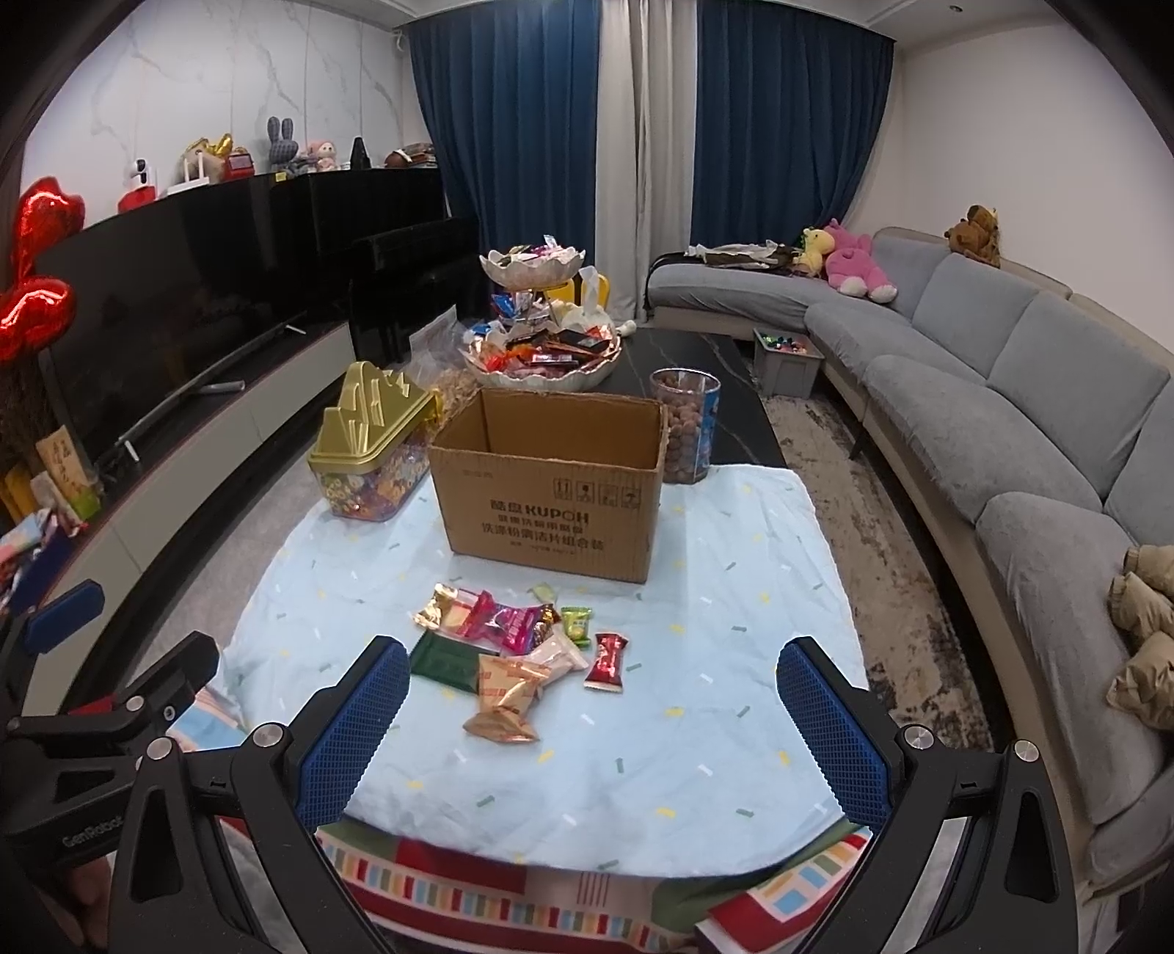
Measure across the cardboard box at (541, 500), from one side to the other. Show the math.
Real size ≈ 20.4 cm
Opposite edges: (533, 566), (555, 394)
Size in pixels = √((555 − 533)² + (566 − 394)²) = 173 px
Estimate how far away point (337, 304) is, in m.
1.627
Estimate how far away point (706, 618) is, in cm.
44.9
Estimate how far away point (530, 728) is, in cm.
34.1
